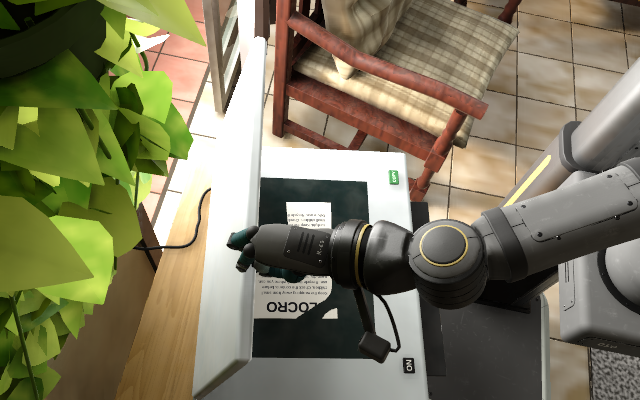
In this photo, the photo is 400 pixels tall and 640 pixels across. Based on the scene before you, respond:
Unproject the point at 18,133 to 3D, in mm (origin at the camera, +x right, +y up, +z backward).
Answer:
(-202, 45, -369)

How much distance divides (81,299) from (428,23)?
5.333 ft

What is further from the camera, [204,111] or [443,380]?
[204,111]

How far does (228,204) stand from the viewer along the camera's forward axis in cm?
75.1

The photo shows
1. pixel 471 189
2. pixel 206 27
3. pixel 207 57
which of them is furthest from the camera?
pixel 207 57

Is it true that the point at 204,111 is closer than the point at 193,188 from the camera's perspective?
No

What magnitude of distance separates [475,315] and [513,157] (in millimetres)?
802

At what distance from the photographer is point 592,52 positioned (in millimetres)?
2396

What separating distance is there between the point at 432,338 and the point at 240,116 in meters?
0.522

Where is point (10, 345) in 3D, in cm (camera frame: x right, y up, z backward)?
(-33.7, -15.9, -59.9)

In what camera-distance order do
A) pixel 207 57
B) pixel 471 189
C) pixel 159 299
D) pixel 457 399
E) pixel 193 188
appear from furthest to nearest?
pixel 207 57, pixel 471 189, pixel 457 399, pixel 193 188, pixel 159 299

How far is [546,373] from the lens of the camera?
149.4cm

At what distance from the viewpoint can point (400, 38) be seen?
1.774 m

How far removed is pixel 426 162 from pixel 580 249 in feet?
4.213

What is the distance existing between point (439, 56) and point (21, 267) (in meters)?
1.612

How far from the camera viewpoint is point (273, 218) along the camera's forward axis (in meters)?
0.960

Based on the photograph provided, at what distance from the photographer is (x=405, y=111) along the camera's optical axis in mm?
1682

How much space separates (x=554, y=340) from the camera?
5.833ft

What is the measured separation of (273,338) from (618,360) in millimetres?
1395

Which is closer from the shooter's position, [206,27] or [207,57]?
[206,27]

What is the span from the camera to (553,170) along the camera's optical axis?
3.252 ft

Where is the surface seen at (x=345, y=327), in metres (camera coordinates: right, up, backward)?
(0.041, -0.205, -0.883)

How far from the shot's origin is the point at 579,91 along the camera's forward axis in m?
2.284
